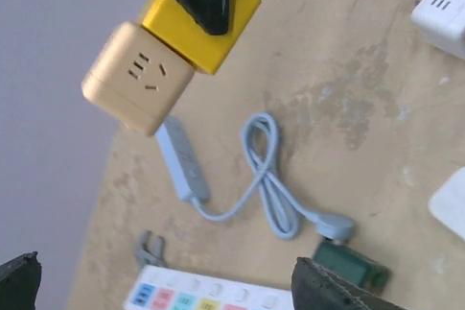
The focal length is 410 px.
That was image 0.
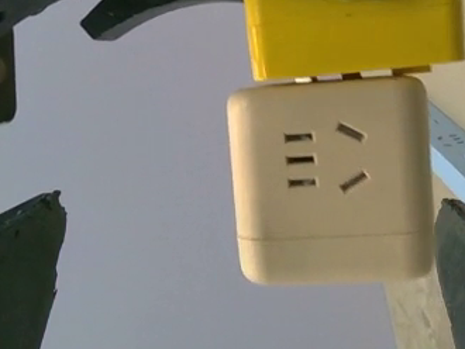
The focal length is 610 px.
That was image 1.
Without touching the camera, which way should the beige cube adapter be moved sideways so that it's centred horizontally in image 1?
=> Left
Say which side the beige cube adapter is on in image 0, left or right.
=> Left
